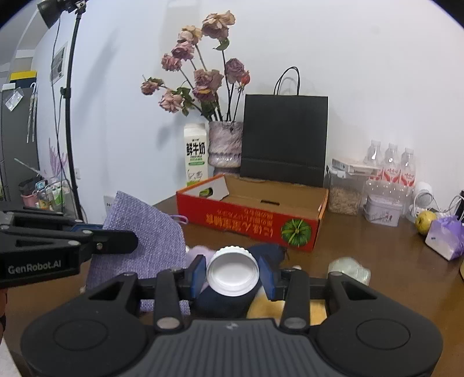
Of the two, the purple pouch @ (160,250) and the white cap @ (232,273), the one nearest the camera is the white cap.
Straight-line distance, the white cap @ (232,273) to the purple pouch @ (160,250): 0.085m.
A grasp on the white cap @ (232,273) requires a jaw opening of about 0.037m.
